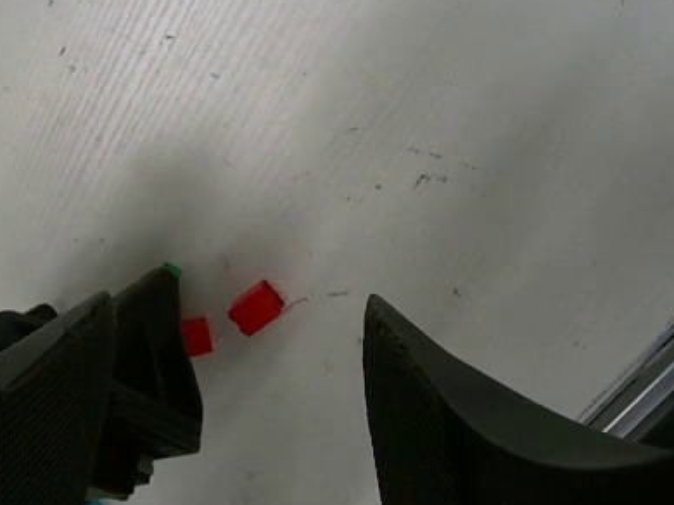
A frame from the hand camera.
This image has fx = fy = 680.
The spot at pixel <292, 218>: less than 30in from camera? yes
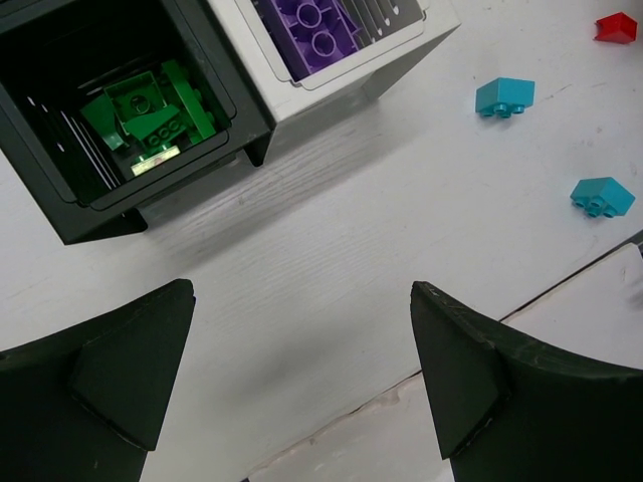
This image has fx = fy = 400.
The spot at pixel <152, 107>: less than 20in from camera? yes
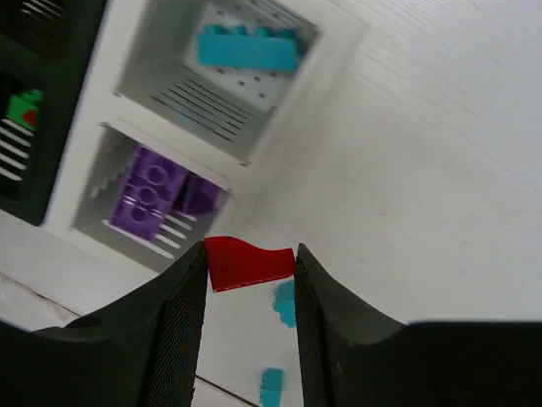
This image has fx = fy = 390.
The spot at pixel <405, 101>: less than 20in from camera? yes
